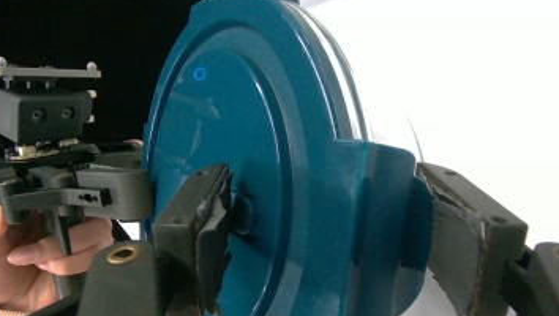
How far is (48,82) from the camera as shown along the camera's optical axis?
0.222 m

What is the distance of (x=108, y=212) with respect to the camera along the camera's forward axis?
0.567 ft

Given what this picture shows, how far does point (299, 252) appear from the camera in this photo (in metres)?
0.077

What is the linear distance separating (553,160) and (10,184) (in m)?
0.240

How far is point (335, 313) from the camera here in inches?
2.61

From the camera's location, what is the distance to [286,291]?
0.080m

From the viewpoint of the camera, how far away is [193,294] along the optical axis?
0.220 feet

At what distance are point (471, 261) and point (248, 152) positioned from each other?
0.194 ft

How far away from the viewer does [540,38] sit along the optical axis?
0.126 metres

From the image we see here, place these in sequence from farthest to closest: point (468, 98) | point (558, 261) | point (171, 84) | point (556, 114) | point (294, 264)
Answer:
point (171, 84)
point (468, 98)
point (556, 114)
point (294, 264)
point (558, 261)

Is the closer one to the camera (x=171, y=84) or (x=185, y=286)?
(x=185, y=286)

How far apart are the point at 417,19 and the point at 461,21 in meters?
0.026

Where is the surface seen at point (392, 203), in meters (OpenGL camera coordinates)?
(0.024, -0.009, -0.070)

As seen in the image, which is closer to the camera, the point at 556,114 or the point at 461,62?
the point at 556,114

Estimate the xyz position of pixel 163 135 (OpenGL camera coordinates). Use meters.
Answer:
(-0.057, 0.011, -0.171)

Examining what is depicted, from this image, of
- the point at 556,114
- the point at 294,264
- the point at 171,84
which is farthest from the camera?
the point at 171,84

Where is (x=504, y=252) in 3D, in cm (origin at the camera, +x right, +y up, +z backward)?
(4.3, -1.8, -6.3)

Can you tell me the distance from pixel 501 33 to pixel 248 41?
10.9 centimetres

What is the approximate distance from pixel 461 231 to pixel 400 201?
14 mm

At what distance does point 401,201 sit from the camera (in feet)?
0.238

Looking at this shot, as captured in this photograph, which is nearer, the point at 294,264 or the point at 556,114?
the point at 294,264

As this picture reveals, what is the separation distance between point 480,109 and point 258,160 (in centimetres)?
9.9

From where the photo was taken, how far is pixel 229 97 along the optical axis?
0.344ft
